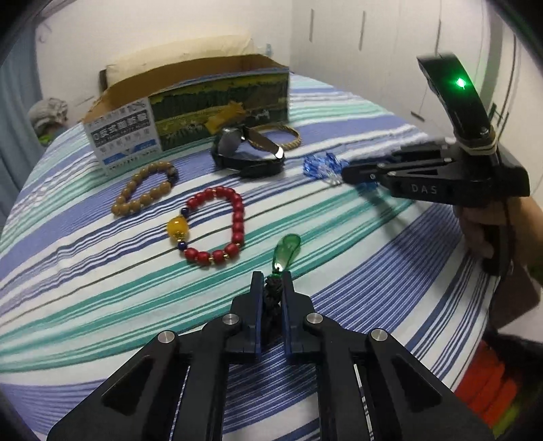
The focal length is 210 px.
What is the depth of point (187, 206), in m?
0.17
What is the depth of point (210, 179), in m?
0.20
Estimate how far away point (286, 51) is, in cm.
202.9
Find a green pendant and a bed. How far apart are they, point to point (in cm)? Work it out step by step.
Green pendant: pixel (287, 250), depth ~ 14.0 cm
Bed: pixel (373, 257), depth ~ 14.2 cm
Gap in the image plane ~ 6.6 cm
Depth gap = 14.2 - 14.0 = 0.2 cm
Total distance = sqrt(gap in the image plane**2 + depth gap**2) = sqrt(6.6**2 + 0.2**2) = 6.6 cm
